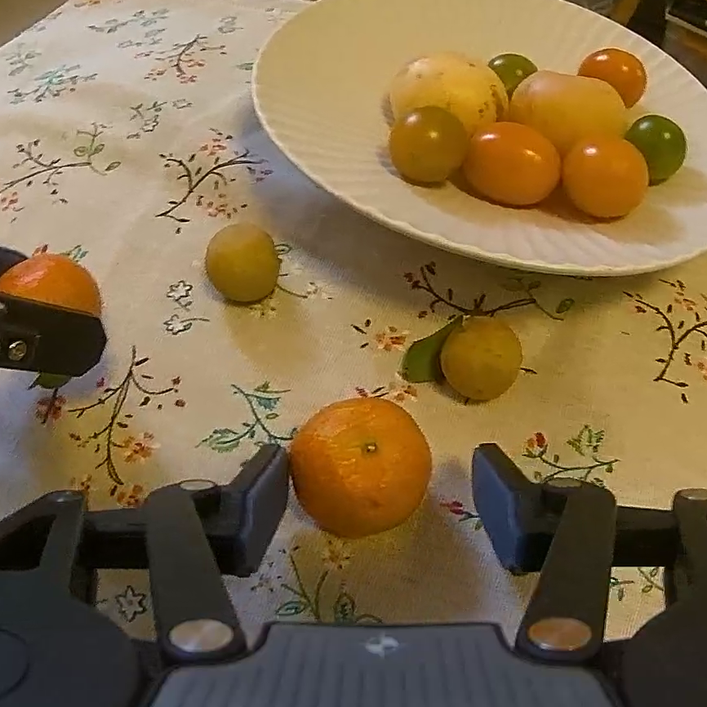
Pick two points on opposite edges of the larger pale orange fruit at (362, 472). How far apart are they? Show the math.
True span: about 3.6 cm
Edge pixels: (344, 400), (377, 532)
Span in pixels = sqrt((377 - 344)^2 + (532 - 400)^2) = 136 px
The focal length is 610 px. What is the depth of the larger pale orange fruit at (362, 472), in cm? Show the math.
Depth = focal length * true span / span in pixels = 610 * 3.6 / 136 = 16.1 cm
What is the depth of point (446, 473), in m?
0.178
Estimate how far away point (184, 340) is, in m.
0.201
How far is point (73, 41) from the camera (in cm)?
31.9
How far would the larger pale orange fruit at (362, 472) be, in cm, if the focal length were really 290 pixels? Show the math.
Depth = focal length * true span / span in pixels = 290 * 3.6 / 136 = 7.7 cm
